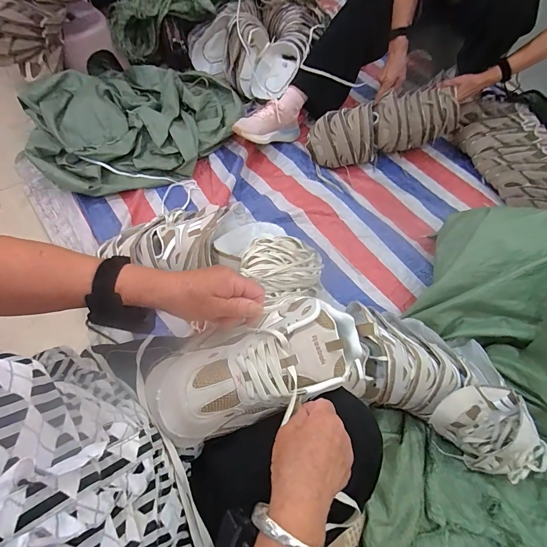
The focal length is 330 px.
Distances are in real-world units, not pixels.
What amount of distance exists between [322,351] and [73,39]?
1.295 meters

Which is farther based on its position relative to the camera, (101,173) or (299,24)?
(299,24)

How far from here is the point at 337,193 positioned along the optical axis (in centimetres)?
106.0

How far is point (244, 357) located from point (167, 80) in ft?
3.744

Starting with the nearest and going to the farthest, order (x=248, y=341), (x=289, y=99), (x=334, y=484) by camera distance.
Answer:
(x=334, y=484) → (x=248, y=341) → (x=289, y=99)

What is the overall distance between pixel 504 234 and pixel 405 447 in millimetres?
536

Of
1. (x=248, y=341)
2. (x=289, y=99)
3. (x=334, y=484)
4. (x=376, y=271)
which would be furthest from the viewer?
(x=289, y=99)

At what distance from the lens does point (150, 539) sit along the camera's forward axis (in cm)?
25.3

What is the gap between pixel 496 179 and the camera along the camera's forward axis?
1.080 m

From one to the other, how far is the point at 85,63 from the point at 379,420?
1.442 m

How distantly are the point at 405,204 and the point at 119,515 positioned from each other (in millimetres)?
1059

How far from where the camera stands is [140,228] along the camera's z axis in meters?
0.804

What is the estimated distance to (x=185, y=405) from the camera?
1.139ft

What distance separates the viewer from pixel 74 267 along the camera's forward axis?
33.1cm

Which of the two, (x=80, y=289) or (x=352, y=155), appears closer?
(x=80, y=289)

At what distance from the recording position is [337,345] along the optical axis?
384 mm

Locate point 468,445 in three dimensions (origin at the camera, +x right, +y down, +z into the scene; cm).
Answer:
(38.9, 34.3, 66.6)

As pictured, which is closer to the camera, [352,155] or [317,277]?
[317,277]

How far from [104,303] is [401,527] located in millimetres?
673

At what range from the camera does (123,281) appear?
339 mm

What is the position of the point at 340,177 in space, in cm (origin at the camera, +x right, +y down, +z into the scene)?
(22.3, -31.7, 110.4)

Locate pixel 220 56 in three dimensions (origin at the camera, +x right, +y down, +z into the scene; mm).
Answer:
(-208, -852, 1314)

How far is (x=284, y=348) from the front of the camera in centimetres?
38.3
